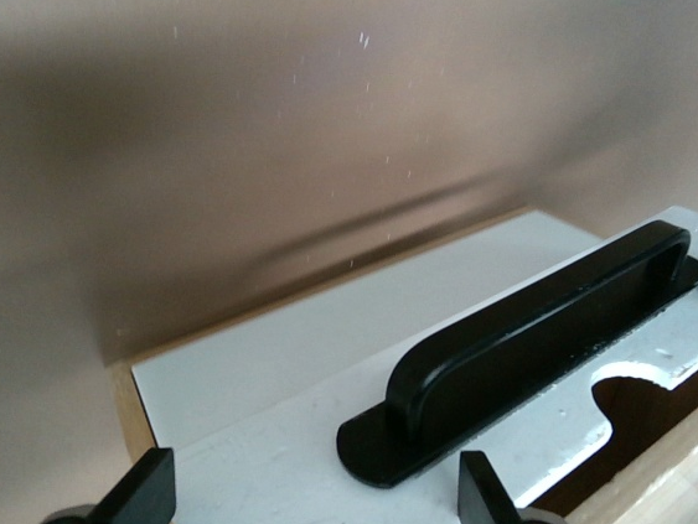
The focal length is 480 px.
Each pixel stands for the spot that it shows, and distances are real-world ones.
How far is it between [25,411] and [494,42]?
357mm

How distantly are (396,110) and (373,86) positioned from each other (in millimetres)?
24

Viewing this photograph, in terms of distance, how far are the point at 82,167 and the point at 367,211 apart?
0.561 feet

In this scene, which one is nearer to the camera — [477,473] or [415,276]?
[477,473]

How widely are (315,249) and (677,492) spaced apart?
0.764 feet

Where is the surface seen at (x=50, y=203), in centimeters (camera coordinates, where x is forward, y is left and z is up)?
(21.6, 13.5, 2.6)

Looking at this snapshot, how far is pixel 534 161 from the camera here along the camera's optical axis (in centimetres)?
40.4

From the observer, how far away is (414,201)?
0.345 m

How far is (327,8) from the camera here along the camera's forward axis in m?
0.248

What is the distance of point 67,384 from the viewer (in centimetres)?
25.6

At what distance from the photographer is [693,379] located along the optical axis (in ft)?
0.766

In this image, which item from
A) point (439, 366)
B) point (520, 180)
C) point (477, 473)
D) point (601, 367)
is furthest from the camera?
point (520, 180)

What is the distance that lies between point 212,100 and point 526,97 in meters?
0.240

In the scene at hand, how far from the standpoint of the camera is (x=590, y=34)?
1.220 feet

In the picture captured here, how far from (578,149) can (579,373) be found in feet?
0.929

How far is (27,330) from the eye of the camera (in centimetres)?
23.3

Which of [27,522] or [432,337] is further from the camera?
[27,522]

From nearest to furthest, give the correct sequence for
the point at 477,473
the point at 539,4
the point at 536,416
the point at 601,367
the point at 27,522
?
the point at 477,473, the point at 536,416, the point at 601,367, the point at 27,522, the point at 539,4

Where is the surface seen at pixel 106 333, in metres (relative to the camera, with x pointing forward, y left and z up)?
(0.257, 0.132, -0.039)

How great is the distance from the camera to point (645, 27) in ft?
1.332

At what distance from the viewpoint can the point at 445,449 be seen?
7.19 inches

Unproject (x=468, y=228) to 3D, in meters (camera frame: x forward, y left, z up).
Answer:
(0.393, -0.097, 0.027)
